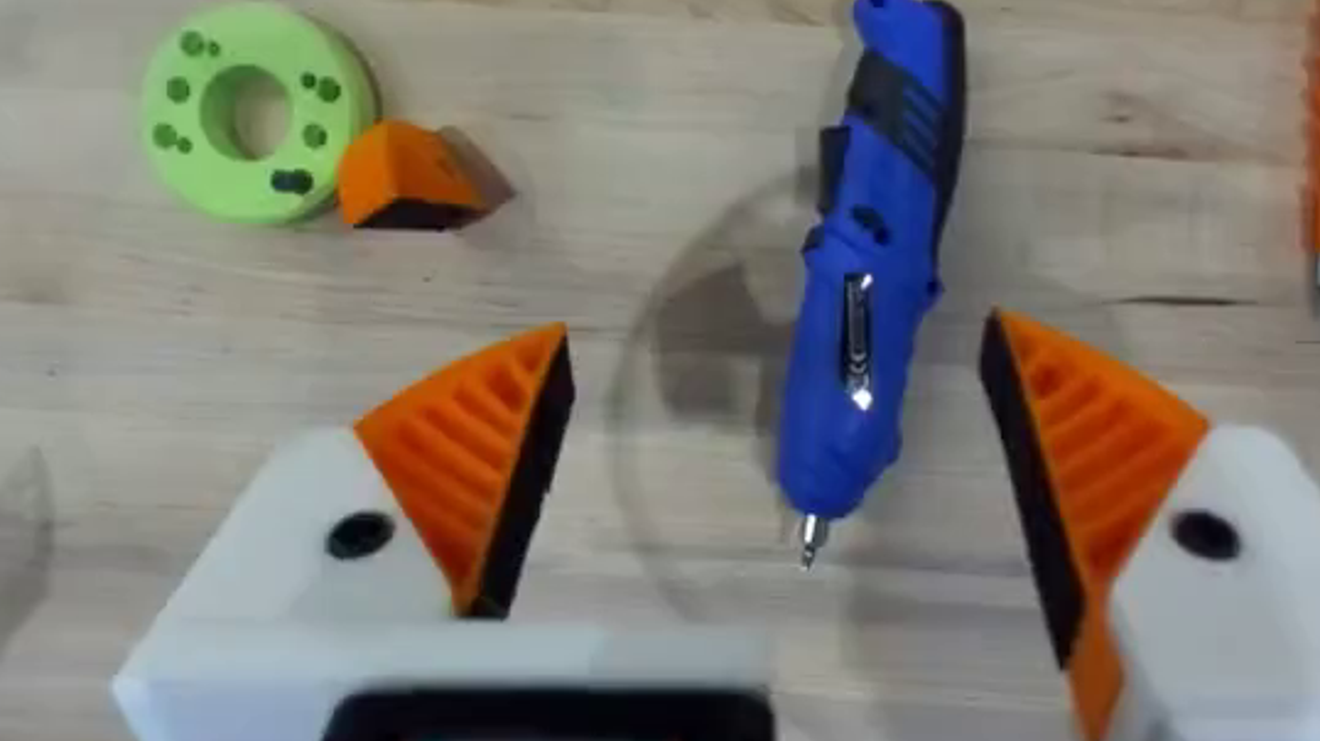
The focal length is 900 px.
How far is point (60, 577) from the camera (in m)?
0.390
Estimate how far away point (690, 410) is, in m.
0.384
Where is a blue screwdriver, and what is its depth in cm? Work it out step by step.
Position in the image: (867, 251)
Edges: (806, 268), (939, 290)
Apparent size = sqrt((939 - 806)**2 + (290 - 268)**2) = 135 px
Real size ~ 5.4 cm
Distance from the camera = focal length * real size / apparent size = 900 * 5.4 / 135 = 36.0 cm
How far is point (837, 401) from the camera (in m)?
0.339
